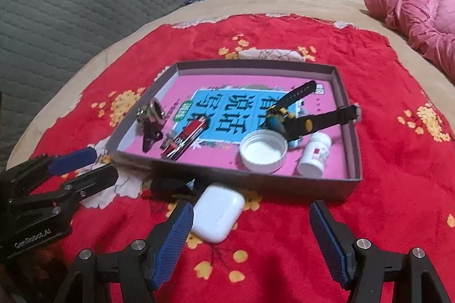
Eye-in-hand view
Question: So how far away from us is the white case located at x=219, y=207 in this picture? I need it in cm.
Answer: 18.4 cm

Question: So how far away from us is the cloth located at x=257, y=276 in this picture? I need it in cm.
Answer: 15.0 cm

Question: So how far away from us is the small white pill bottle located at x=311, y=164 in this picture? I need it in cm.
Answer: 18.4 cm

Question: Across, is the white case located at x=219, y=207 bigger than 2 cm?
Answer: yes

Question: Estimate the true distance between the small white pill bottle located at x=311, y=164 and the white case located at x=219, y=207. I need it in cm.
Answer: 9.6 cm

